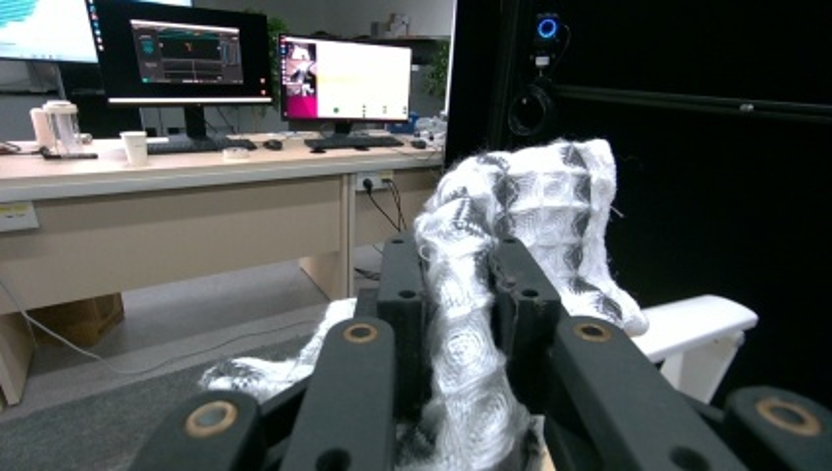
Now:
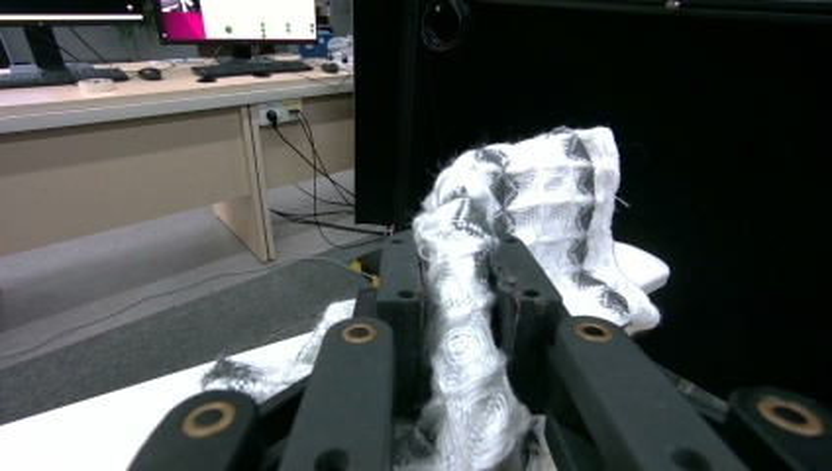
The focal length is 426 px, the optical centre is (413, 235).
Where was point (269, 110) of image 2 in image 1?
[366, 179]
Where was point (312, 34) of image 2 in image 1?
[404, 115]
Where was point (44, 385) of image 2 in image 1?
[157, 404]
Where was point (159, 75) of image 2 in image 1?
[280, 146]
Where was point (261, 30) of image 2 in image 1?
[363, 111]
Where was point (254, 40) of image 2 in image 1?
[356, 119]
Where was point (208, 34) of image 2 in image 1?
[320, 113]
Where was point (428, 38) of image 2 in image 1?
[514, 125]
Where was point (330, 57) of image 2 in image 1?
[417, 135]
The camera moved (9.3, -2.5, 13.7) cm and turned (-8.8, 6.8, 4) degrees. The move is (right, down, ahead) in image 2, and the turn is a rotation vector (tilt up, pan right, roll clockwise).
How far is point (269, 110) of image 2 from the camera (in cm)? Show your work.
Match in image 1: (366, 179)
Lens distortion: small
Without the rotation = (366, 179) rotated by (8.8, -6.8, -4) degrees = (305, 114)
Disparity in x = 305 - 269 = 36 px
Pixels from centre = 305 - 413 = -108 px
Depth = (focal length * move right - pixels from centre * move ahead) / disparity = (426 * 9.3 - (-108) * 13.7) / 36 = (3961.8 - (-1479.6)) / 36 = 5441.4 / 36 = 151.1 cm
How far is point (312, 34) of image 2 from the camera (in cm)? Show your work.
Match in image 1: (404, 115)
Lens distortion: small
Without the rotation = (404, 115) rotated by (8.8, -6.8, -4) degrees = (340, 42)
Disparity in x = 340 - 312 = 28 px
Pixels from centre = 340 - 413 = -73 px
Depth = (focal length * move right - pixels from centre * move ahead) / disparity = (426 * 9.3 - (-73) * 13.7) / 28 = (3961.8 - (-1000.1)) / 28 = 4961.9 / 28 = 177.2 cm
